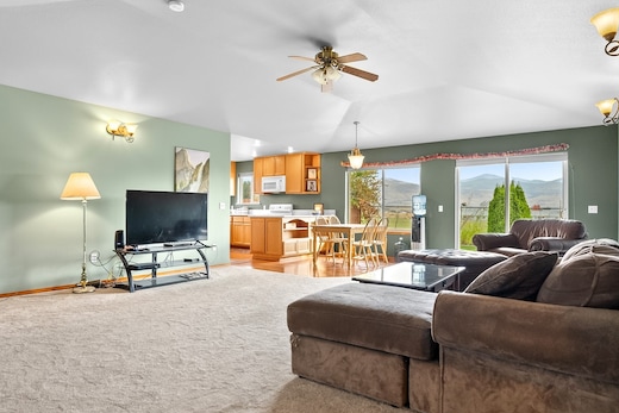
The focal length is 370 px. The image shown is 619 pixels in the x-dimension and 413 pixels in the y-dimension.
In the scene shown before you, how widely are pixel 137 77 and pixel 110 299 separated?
2.75 m

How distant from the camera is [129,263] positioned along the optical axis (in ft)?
17.2

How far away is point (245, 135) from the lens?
7279mm

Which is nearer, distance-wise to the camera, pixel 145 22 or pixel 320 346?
pixel 320 346

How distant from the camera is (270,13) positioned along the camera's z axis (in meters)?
3.43

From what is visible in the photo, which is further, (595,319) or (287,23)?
(287,23)

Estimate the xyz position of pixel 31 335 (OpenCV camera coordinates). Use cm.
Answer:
(-230, 106, 302)

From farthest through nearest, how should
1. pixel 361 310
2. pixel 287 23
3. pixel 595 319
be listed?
pixel 287 23 → pixel 361 310 → pixel 595 319

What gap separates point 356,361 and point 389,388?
0.71 ft

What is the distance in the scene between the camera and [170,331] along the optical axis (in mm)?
3161

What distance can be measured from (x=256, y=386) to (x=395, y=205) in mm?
6511

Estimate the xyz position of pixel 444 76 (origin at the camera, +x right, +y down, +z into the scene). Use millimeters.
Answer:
(1795, -1728, 4930)

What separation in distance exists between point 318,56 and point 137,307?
3279mm

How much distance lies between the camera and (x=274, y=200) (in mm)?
9956

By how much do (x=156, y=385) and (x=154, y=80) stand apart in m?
3.90

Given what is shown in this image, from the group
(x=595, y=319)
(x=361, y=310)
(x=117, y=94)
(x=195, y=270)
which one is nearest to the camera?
(x=595, y=319)

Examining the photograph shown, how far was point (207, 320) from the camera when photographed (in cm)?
347

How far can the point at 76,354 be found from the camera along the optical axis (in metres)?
2.64

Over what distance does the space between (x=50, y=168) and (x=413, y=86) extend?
16.7 feet

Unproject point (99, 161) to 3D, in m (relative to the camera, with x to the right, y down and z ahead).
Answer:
(-2.97, -0.64, 5.17)

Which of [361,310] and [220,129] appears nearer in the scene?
[361,310]

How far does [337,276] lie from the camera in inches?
226

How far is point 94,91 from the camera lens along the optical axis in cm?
475
